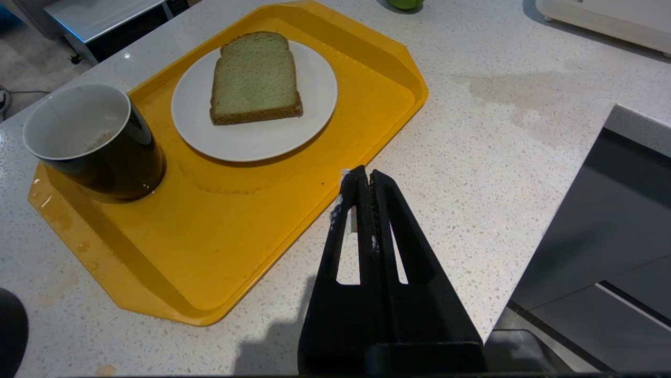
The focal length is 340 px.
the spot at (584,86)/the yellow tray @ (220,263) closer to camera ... yellow tray @ (220,263)
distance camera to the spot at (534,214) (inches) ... 14.3
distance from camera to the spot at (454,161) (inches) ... 15.6
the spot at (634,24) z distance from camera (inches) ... 17.9
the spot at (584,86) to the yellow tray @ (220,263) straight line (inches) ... 19.9
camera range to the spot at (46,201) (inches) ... 13.5
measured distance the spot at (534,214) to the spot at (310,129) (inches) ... 10.3
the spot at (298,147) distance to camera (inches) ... 16.0
